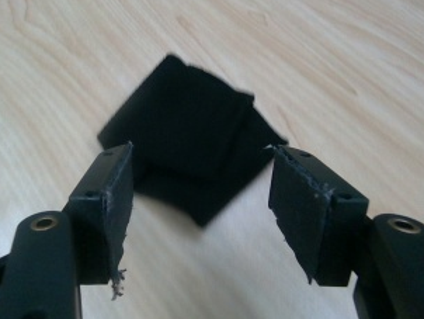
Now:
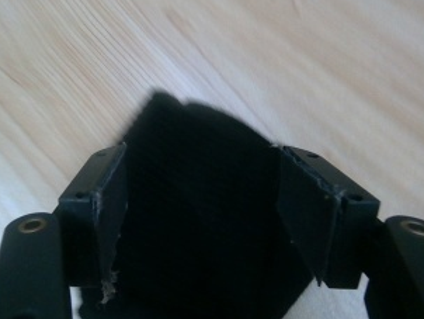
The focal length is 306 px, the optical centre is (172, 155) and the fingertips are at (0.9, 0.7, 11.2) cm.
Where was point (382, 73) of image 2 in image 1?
[320, 64]
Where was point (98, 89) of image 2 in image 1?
[128, 59]
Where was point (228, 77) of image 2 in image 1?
[216, 60]
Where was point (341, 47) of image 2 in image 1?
[294, 46]
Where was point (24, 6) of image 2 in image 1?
[79, 7]
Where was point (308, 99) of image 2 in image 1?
[269, 76]
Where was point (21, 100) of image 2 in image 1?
[76, 64]
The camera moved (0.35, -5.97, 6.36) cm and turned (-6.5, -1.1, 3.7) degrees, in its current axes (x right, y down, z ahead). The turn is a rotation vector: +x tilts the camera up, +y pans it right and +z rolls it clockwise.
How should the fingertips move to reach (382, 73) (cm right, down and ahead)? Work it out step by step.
Match in image 1: (320, 64)
Lens distortion: small
Corrected for the turn = (320, 64) rotated by (6.5, 1.1, -3.7) degrees = (326, 13)
Shift in y = 13 - 73 = -60 px
Pixels from centre = 13 - 155 = -142 px
Depth = (focal length * move down - pixels from centre * move ahead) / shift = (306 * (-5.97) - (-142) * 6.36) / (-60) = (-1826.82 - (-903.12)) / (-60) = -923.7 / (-60) = 15.4 cm
Right of the camera ≈ 10.7 cm
Down from the camera ≈ -4.2 cm
Offset = (right, down, depth) - fingertips = (10.7, -4.2, 15.4) - (0.9, 0.7, 11.2) = (9.8, -4.9, 4.2) cm
Is that point where the fingertips would close? no
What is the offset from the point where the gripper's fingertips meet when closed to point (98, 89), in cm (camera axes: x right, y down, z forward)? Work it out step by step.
Match in image 1: (128, 59)
Lens distortion: small
Corrected for the turn = (128, 59) rotated by (6.5, 1.1, -3.7) degrees = (125, 23)
Shift in y = 23 - 89 = -66 px
Pixels from centre = 23 - 155 = -132 px
Depth = (focal length * move down - pixels from centre * move ahead) / shift = (306 * (-5.97) - (-132) * 6.36) / (-66) = (-1826.82 - (-839.52)) / (-66) = -987.3 / (-66) = 15.0 cm
Right of the camera = (x - centre x) * depth / focal length = (98 - 172) * 15.0 / 306 = -3.6 cm
Down from the camera = (y - centre y) * depth / focal length = (89 - 155) * 15.0 / 306 = -3.2 cm
Offset = (right, down, depth) - fingertips = (-3.6, -3.2, 15.0) - (0.9, 0.7, 11.2) = (-4.5, -3.9, 3.8) cm
Is that point where the fingertips would close? no
